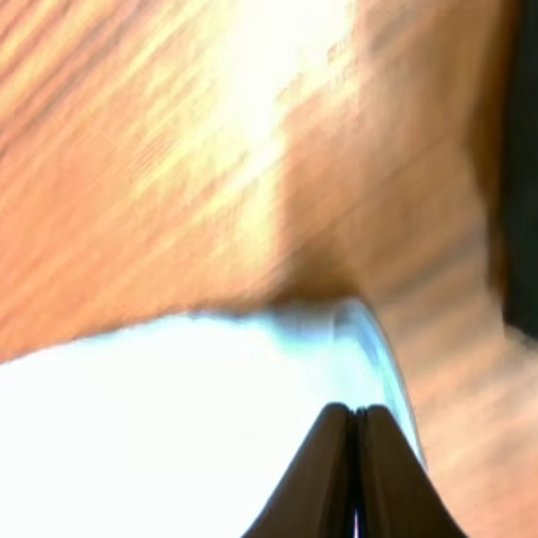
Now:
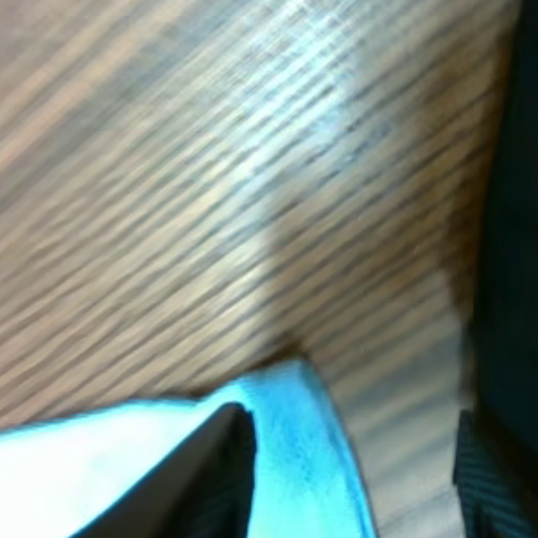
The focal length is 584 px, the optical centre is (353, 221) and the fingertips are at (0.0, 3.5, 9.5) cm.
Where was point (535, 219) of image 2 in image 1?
out of view
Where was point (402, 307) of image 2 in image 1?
[424, 195]
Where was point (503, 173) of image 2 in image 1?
[527, 47]
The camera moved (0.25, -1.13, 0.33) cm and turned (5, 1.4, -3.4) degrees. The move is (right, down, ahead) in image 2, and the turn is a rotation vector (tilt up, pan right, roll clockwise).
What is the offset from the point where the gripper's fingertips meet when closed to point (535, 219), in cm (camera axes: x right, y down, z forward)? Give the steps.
Match in image 1: out of view, so can't triangulate
Estimated depth: about 11.0 cm
Right of the camera = (x - centre x) * depth / focal length = (535 - 353) * 11.0 / 584 = 3.4 cm
Down from the camera = (y - centre y) * depth / focal length = (219 - 221) * 11.0 / 584 = 0.0 cm
From the fingertips = (right, down, depth) - fingertips = (3.4, 0.0, 11.0) - (0.0, 3.5, 9.5) = (3.4, -3.5, 1.5) cm
Between the fingers? no
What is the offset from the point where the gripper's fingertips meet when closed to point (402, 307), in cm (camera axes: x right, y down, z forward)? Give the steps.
Match in image 1: (424, 195)
Lens distortion: small
Corrected for the turn = (424, 195) rotated by (-5, -1.4, 3.4) degrees = (409, 250)
Parallax in y = 250 - 307 = -57 px
Pixels from centre = 250 - 221 = 29 px
Depth = (focal length * move down - pixels from centre * move ahead) / parallax = (584 * (-1.13) - 29 * 0.33) / (-57) = (-659.92 - 9.57) / (-57) = -669.49 / (-57) = 11.7 cm
Right of the camera = (x - centre x) * depth / focal length = (402 - 353) * 11.7 / 584 = 1.0 cm
Down from the camera = (y - centre y) * depth / focal length = (307 - 221) * 11.7 / 584 = 1.7 cm
From the fingertips = (right, down, depth) - fingertips = (1.0, 1.7, 11.7) - (0.0, 3.5, 9.5) = (1.0, -1.8, 2.2) cm
Between the fingers? no
